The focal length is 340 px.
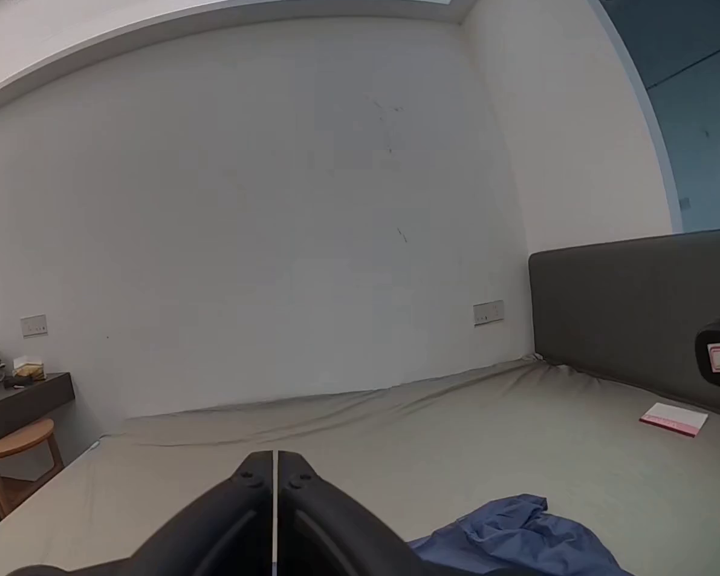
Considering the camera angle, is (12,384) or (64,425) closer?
(12,384)

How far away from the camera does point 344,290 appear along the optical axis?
144.7 centimetres

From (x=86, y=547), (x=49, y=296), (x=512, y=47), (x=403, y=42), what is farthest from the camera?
(x=403, y=42)

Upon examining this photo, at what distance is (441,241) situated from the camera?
1550 mm

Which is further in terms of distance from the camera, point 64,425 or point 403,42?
point 403,42

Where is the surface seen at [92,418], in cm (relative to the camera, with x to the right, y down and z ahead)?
(-122.3, 62.0, 118.6)

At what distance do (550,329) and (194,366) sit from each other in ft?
5.299

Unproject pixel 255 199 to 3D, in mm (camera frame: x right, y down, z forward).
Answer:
(-426, -375, 1366)

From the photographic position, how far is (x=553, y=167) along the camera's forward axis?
137.6cm

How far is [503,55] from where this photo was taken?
4.721 ft

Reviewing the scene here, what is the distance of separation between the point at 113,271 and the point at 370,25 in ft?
5.901

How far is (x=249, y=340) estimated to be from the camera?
4.443 feet

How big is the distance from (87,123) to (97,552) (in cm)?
177.6

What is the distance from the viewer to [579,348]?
129.9cm

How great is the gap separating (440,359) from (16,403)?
5.898 feet

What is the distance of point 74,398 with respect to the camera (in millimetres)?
1152

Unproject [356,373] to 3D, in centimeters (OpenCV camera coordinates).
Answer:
(-0.6, 36.3, 145.5)

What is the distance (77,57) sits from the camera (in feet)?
3.490

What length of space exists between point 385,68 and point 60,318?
6.563 feet

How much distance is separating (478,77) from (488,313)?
126.0cm

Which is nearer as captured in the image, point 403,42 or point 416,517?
point 416,517

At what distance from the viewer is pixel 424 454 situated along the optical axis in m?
0.867

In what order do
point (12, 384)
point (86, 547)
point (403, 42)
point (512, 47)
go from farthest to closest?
point (403, 42) > point (512, 47) > point (12, 384) > point (86, 547)
